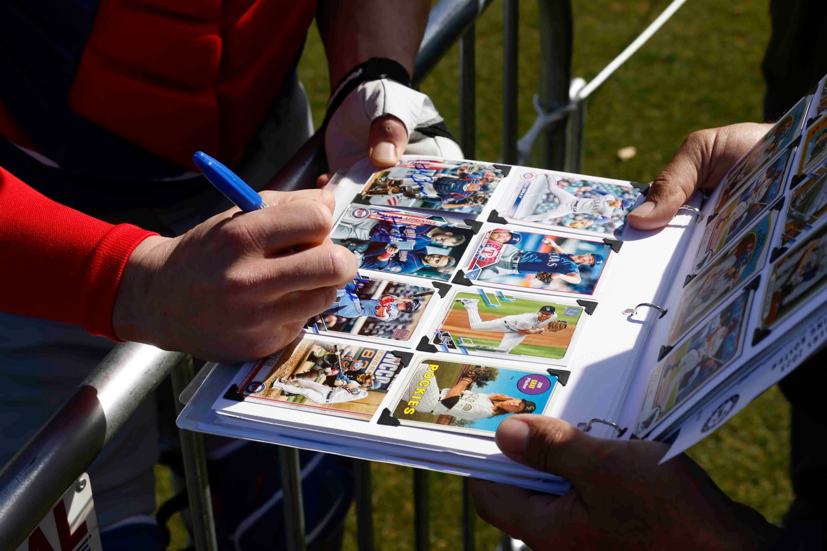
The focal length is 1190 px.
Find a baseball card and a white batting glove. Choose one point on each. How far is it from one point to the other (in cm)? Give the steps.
Baseball card: pixel (324, 378), depth ≈ 64.6 cm
White batting glove: pixel (386, 126), depth ≈ 81.7 cm
Difference in the image plane ≈ 16.1 cm
Depth difference = 81.7 - 64.6 = 17.1 cm
Distance = sqrt(difference in the image plane^2 + depth difference^2) = sqrt(16.1^2 + 17.1^2) = 23.5 cm
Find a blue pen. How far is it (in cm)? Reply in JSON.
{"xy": [229, 183], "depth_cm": 65.5}
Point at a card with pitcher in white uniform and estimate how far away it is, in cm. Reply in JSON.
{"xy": [470, 396], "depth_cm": 63.0}
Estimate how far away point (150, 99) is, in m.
0.802
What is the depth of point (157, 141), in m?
0.824
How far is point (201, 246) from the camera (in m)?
0.649
